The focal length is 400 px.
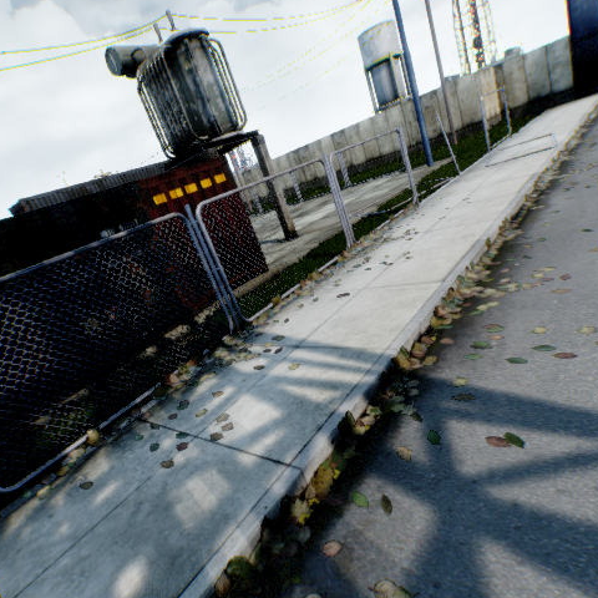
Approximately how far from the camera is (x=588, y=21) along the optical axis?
79.9ft

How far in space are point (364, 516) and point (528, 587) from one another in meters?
1.03

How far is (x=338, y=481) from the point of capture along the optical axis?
316 cm

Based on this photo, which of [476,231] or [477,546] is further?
[476,231]

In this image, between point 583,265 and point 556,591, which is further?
point 583,265

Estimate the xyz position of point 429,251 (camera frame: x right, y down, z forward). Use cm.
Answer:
(235, -85, 740)

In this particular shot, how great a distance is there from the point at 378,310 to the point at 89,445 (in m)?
4.26

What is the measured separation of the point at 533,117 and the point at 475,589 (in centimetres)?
2920

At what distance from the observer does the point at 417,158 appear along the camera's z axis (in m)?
25.3

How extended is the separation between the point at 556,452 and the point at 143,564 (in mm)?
3015

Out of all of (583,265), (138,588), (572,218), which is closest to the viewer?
(138,588)

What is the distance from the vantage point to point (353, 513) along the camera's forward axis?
2.82 m

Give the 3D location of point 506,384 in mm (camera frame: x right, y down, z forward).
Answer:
(1850, 774, 3605)

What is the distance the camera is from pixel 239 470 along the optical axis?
3.37m

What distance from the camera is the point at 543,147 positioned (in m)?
13.6

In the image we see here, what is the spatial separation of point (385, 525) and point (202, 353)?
3.86 meters

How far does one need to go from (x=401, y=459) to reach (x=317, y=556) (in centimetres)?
101

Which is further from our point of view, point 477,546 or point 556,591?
point 477,546

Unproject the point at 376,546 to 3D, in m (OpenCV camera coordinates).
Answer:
(0.50, 1.61, 2.53)

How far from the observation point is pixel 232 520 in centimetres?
286

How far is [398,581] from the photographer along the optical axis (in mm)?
2280

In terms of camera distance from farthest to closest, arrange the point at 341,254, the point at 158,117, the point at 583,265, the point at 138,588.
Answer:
the point at 158,117, the point at 341,254, the point at 583,265, the point at 138,588

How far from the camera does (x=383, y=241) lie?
8.98 metres
